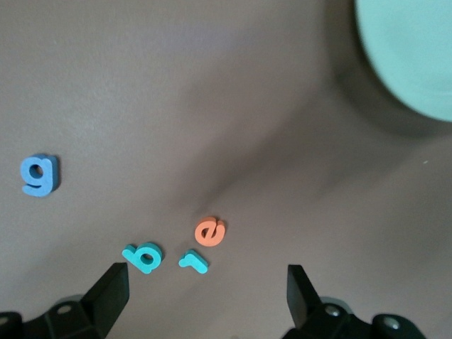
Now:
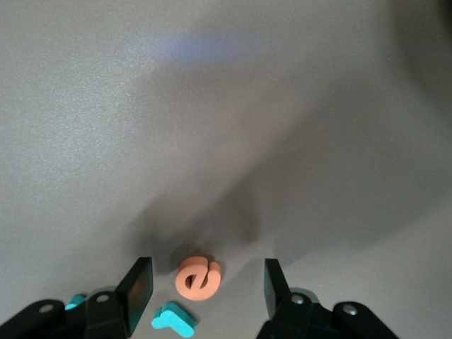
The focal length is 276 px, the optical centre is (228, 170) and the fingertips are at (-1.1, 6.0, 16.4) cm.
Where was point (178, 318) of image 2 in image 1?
[196, 259]
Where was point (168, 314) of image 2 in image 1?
[190, 256]
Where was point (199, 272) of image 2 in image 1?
[210, 226]
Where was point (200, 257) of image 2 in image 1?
[211, 216]
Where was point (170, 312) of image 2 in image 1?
[191, 255]
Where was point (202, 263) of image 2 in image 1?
[212, 220]
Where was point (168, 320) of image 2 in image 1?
[190, 260]
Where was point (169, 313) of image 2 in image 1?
[190, 256]
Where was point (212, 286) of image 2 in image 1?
[219, 236]
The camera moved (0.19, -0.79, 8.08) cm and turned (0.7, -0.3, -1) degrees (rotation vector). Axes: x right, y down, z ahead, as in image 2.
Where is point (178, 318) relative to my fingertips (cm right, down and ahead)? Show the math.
Same point in image 1: (196, 259)
Lens distortion: small
Without the rotation = (196, 259) rotated by (-0.7, 0.3, 1) degrees = (196, 262)
Shift in y = 262 - 318 = -56 px
Pixels from centre = 262 - 170 = 92 px
Depth = (focal length * move down - pixels from centre * move ahead) / shift = (276 * (-0.79) - 92 * 8.08) / (-56) = (-218.04 - 743.36) / (-56) = -961.4 / (-56) = 17.2 cm
Right of the camera = (x - centre x) * depth / focal length = (178 - 228) * 17.2 / 276 = -3.1 cm
Down from the camera = (y - centre y) * depth / focal length = (318 - 170) * 17.2 / 276 = 9.2 cm
From the fingertips = (right, down, depth) - fingertips = (-3.1, 9.2, 17.2) - (-1.1, 6.0, 16.4) = (-2.0, 3.2, 0.8) cm
Would closing now pinch that exact spot? no
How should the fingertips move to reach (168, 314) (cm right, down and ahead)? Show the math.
Same point in image 1: (190, 256)
Lens distortion: small
Without the rotation = (190, 256) rotated by (-0.7, 0.3, 1) degrees = (190, 259)
Shift in y = 259 - 314 = -55 px
Pixels from centre = 259 - 170 = 89 px
Depth = (focal length * move down - pixels from centre * move ahead) / shift = (276 * (-0.79) - 89 * 8.08) / (-55) = (-218.04 - 719.12) / (-55) = -937.16 / (-55) = 17.0 cm
Right of the camera = (x - centre x) * depth / focal length = (168 - 228) * 17.0 / 276 = -3.7 cm
Down from the camera = (y - centre y) * depth / focal length = (314 - 170) * 17.0 / 276 = 8.9 cm
From the fingertips = (right, down, depth) - fingertips = (-3.7, 8.9, 17.0) - (-1.1, 6.0, 16.4) = (-2.6, 2.9, 0.6) cm
Would closing now pinch that exact spot? no
